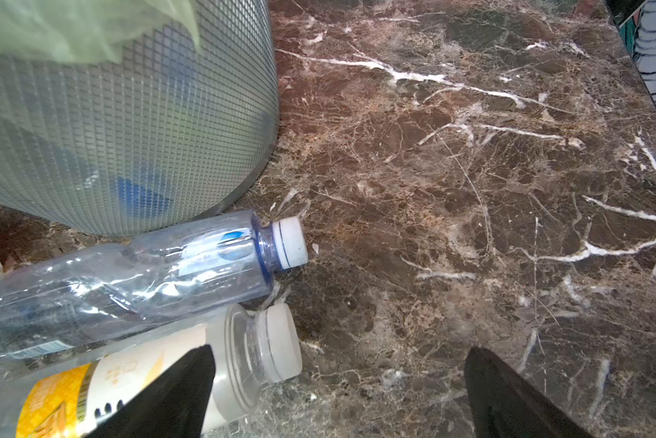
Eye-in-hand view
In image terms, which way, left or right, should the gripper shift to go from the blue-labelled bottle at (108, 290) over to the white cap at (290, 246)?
right
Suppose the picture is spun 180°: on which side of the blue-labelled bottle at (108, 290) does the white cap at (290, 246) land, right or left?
left
